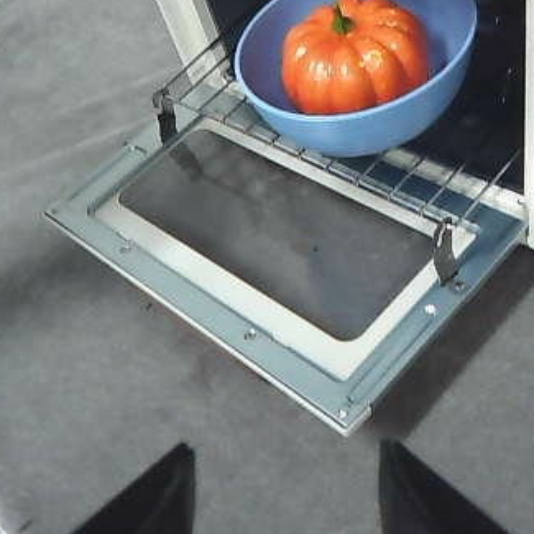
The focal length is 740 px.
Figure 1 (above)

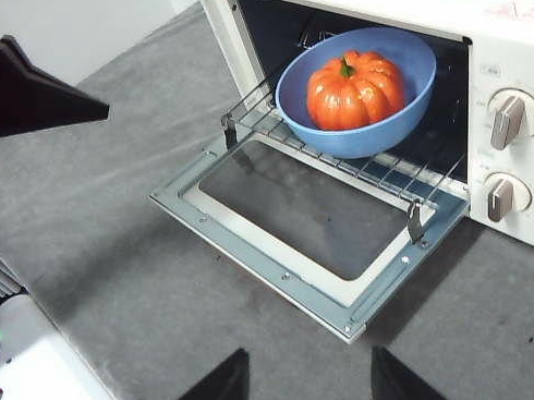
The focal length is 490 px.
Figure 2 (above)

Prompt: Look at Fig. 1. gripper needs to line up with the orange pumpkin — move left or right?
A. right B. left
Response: A. right

